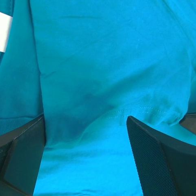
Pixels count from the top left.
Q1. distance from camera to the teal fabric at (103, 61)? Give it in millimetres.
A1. 146

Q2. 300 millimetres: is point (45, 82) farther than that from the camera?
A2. no

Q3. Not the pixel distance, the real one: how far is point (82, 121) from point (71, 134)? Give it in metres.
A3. 0.017

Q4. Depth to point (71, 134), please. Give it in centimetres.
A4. 15.7

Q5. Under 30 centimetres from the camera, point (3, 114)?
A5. yes

